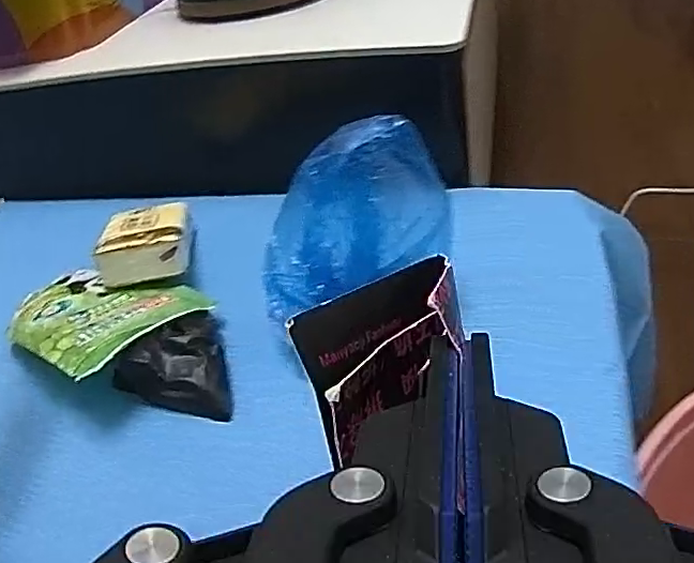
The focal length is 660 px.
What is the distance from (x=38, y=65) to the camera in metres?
0.47

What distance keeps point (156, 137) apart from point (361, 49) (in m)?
0.17

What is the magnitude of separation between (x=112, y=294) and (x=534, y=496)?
0.33 metres

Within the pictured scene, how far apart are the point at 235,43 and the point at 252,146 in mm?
70

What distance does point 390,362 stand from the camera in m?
0.13

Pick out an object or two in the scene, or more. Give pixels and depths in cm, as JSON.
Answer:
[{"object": "yellow box", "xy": [144, 242], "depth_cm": 36.1}, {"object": "dark torn wrapper", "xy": [376, 352], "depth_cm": 13.1}]

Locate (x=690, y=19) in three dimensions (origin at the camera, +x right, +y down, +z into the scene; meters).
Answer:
(0.874, -0.667, 1.429)

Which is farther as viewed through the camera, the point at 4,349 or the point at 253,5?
the point at 253,5

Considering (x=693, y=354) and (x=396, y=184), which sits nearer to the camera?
(x=396, y=184)

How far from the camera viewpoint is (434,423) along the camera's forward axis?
99 mm

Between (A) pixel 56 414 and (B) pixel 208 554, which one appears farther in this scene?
(A) pixel 56 414

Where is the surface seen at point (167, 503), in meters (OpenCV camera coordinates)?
(-0.081, 0.098, 0.272)

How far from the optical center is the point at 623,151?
1.00 meters

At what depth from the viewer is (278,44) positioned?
40.3 cm

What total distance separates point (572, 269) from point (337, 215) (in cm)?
13.3

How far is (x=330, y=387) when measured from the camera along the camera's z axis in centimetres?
13.4

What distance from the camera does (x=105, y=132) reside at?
45.5 cm

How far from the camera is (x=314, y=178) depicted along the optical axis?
0.30 meters
